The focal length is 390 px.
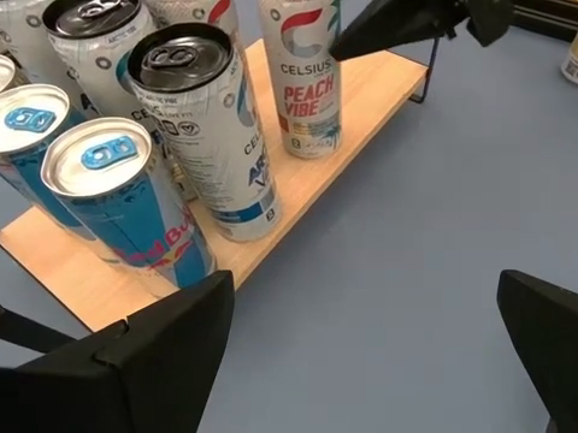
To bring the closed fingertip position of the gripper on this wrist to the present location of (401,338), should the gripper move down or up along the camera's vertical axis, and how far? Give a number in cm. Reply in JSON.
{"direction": "down", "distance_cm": 8.1}

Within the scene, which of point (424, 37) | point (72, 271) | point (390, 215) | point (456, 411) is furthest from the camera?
point (390, 215)

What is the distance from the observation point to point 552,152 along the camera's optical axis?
1.298 feet

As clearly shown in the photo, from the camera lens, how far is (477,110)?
440 millimetres

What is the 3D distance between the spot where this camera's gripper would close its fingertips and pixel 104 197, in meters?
0.133

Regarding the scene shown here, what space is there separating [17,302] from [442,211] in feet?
1.316

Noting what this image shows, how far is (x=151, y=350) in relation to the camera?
69mm

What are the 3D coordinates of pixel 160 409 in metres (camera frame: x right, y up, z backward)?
(-0.023, -0.035, -0.072)

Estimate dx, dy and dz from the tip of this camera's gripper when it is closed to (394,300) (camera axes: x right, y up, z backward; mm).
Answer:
(70, -53, -222)

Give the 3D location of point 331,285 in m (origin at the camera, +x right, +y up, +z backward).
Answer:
(0.039, -0.061, -0.343)

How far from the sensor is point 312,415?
11.40 inches

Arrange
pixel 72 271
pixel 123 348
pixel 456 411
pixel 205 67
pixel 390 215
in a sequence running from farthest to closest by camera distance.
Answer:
pixel 390 215 > pixel 72 271 > pixel 456 411 > pixel 205 67 > pixel 123 348

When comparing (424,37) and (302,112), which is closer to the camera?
(424,37)

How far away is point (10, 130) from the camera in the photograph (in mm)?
214

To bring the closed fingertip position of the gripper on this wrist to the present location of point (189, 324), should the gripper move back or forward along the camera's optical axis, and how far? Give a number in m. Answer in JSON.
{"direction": "back", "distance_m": 0.026}

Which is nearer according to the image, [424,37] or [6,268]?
[424,37]

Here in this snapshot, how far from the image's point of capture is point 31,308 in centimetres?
36.7

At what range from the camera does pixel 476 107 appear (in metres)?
0.443

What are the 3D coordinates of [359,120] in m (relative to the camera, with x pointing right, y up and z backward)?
(0.070, 0.095, -0.381)

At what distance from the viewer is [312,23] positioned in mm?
231

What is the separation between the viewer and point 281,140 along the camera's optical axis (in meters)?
0.369

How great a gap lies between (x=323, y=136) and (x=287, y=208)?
0.067m

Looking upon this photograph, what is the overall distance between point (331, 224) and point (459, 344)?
15.6cm

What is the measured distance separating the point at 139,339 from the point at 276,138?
0.306 m

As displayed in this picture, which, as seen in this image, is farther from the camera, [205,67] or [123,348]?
[205,67]

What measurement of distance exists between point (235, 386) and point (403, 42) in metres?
0.274

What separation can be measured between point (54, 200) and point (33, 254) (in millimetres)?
128
